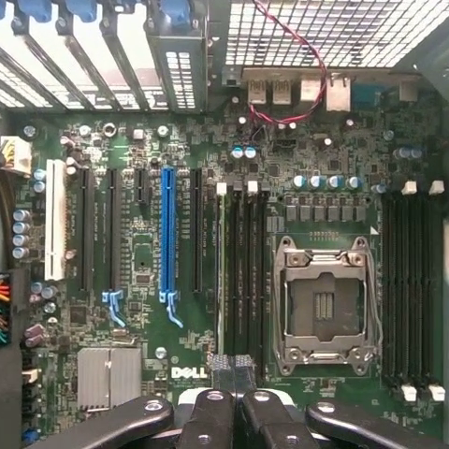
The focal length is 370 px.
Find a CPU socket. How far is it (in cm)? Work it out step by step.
Location: (324, 301)
Edge pixels: (326, 250), (326, 363)
Apparent size = 363 - 250 = 113 px
Actual size: about 8.4 cm
Depth = focal length * actual size / apparent size = 370 * 8.4 / 113 = 27.5 cm
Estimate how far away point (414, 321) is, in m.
0.275
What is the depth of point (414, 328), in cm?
27.5
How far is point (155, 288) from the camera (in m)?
0.277
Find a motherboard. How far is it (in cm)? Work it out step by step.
Location: (182, 238)
Edge pixels: (24, 266), (439, 264)
Apparent size = sqrt((439 - 24)^2 + (266 - 264)^2) = 415 px
Actual size: about 31.4 cm
Depth = focal length * actual size / apparent size = 370 * 31.4 / 415 = 28.0 cm
